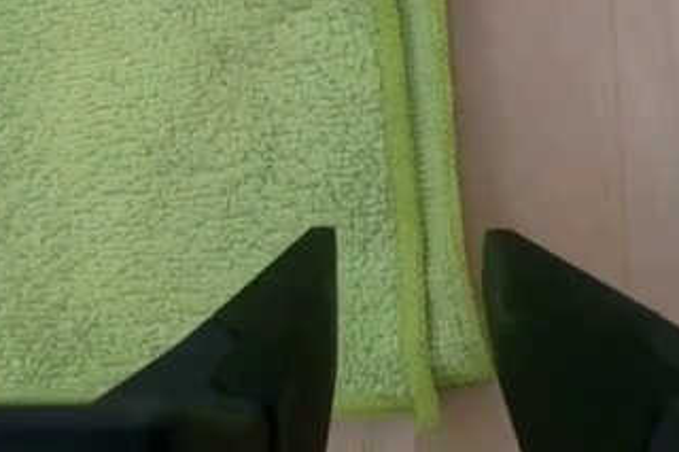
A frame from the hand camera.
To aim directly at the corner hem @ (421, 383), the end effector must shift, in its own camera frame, down.
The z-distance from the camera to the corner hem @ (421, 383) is 0.154 m.
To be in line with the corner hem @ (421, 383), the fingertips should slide 0.006 m to the right.
